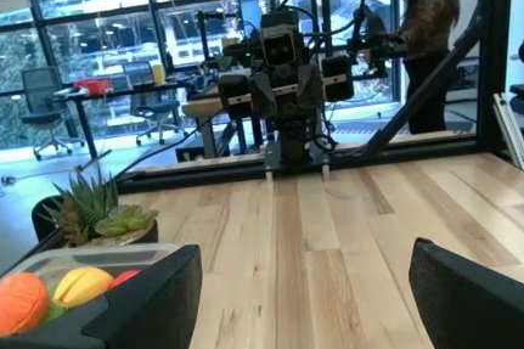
Question: In which lateral direction, left or right, does the orange pumpkin near (x=15, y=308) sit relative to the gripper? Answer in a sentence.
Answer: The orange pumpkin near (x=15, y=308) is positioned to the gripper's left.

Question: How far does the arm still need to advance before the fingertips are even with the orange pumpkin near (x=15, y=308) in mm? Answer in a sentence.
Answer: The orange pumpkin near (x=15, y=308) lies ahead of the gripper tips, along the gripper axis, by 174 millimetres.

Question: quick one: wrist camera frame, up or down for the fingers to point at the orange pumpkin near (x=15, y=308)
Answer in a sentence.
Answer: Per the wrist feed, pointing the jaws at the orange pumpkin near (x=15, y=308) needs a move down.

